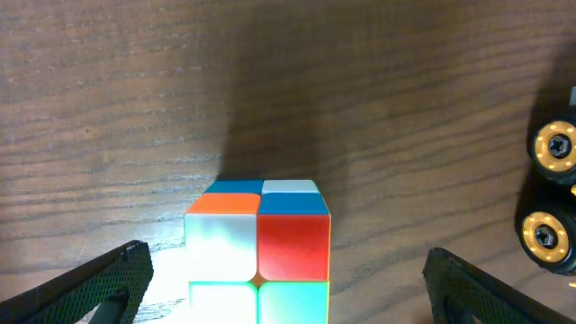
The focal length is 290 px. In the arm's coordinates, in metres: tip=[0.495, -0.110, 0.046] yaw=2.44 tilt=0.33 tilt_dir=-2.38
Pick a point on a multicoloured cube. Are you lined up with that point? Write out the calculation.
Multicoloured cube: pixel (256, 220)
Where the gripper would land: (284, 260)
Offset right in the picture ≈ -0.009 m
Offset up in the picture ≈ 0.014 m
Picture right, in the arm's axes = (cos(yaw), sin(yaw)) = (cos(2.44), sin(2.44)) = (-0.764, 0.645)
Picture up, in the arm's axes = (-sin(yaw), cos(yaw)) = (-0.645, -0.764)
Move = offset right * picture right + offset up * picture up = -0.009 * (-0.764, 0.645) + 0.014 * (-0.645, -0.764) = (-0.002, -0.017) m
Goal = tip + move = (0.495, -0.110) + (-0.002, -0.017) = (0.493, -0.127) m
Distance to move = sqrt((-0.002)^2 + (-0.017)^2) = 0.017 m
Lined up (within 0.02 m)? 0.017 < 0.02, so yes
